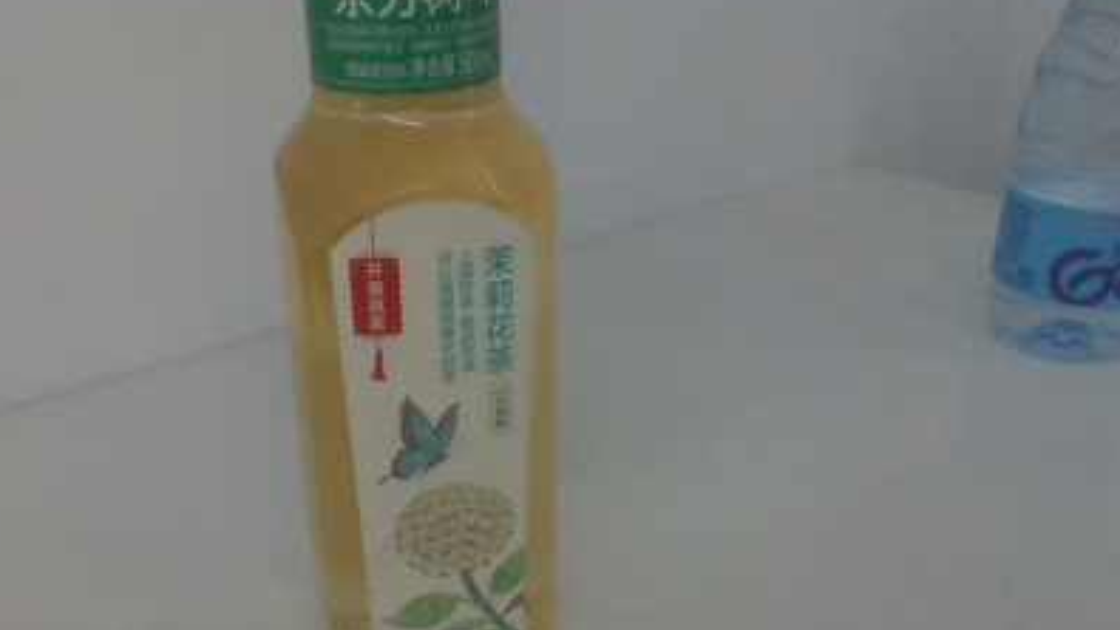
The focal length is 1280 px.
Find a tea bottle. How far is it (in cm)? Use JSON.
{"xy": [418, 390], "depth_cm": 27.9}
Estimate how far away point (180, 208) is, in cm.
49.1
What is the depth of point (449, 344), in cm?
27.5
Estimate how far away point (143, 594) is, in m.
0.366
